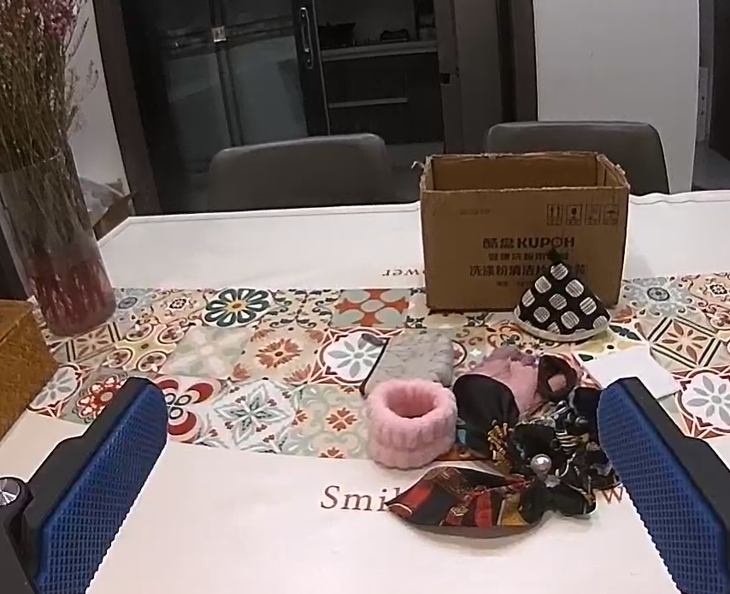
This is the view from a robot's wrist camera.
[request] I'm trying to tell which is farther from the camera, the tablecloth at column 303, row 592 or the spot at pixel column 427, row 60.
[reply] the spot at pixel column 427, row 60
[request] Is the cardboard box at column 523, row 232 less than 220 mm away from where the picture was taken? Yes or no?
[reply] no
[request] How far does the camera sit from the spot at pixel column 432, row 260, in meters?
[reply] 0.585 m
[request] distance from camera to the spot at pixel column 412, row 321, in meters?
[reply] 0.614 m
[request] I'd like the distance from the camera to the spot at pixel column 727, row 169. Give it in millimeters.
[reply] 2804 mm
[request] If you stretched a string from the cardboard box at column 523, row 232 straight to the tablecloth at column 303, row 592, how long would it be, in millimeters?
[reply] 411 mm
